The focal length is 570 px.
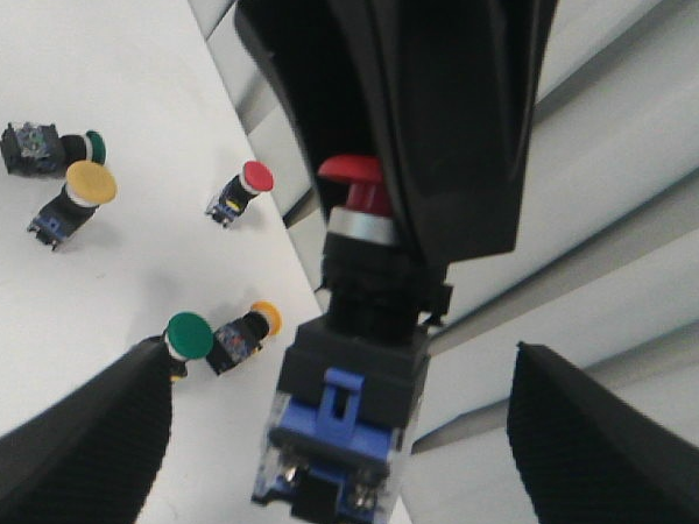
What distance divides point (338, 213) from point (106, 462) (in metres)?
0.067

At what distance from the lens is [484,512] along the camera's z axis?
1.849 feet

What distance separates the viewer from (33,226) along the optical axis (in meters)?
0.465

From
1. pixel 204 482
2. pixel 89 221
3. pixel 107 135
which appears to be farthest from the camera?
pixel 107 135

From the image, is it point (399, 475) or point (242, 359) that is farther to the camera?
point (242, 359)

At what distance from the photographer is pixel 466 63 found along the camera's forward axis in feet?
0.341

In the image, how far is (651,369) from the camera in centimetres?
47.3

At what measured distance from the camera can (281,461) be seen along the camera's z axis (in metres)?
0.115

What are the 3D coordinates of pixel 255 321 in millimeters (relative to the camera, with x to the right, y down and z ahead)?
(-92, 59, 561)

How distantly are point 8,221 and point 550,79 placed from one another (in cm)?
46.2

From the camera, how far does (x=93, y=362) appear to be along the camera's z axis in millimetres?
455

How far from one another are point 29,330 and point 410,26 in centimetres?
42.6

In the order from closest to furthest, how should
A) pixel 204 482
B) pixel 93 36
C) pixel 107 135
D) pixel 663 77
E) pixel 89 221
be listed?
pixel 663 77 < pixel 204 482 < pixel 89 221 < pixel 107 135 < pixel 93 36

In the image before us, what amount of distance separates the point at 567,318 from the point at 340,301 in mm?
406

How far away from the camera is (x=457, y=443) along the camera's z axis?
57.9 centimetres

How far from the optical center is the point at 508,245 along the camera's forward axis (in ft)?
0.400

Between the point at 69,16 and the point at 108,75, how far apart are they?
7.9 cm

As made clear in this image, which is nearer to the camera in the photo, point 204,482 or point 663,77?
point 663,77

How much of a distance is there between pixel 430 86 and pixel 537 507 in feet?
0.260

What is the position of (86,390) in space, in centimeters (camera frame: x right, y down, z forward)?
(-4.2, 2.0, 9.2)

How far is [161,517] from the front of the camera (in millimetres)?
438

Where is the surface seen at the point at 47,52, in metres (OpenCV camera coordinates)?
(-0.308, -0.213, 0.579)

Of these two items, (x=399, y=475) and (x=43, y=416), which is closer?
(x=43, y=416)
